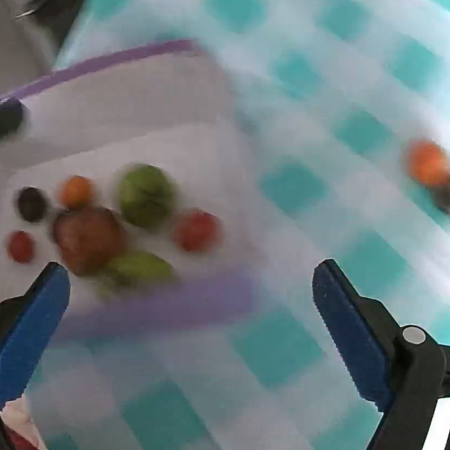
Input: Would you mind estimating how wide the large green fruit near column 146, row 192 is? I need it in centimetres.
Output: 5.6 cm
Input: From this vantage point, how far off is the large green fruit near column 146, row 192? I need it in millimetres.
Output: 294 mm
